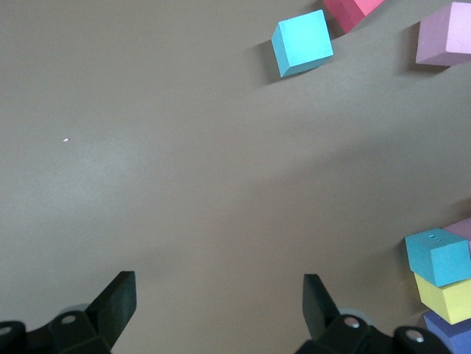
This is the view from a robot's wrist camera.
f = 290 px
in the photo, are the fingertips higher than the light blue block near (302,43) No
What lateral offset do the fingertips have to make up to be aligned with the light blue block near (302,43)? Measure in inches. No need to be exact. Right 4 inches
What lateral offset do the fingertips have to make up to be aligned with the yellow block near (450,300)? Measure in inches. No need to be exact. Right 13 inches
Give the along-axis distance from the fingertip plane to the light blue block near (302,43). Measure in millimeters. Approx. 229 millimeters
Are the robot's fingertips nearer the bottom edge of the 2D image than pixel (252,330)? No
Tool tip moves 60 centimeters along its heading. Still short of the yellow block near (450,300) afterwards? No
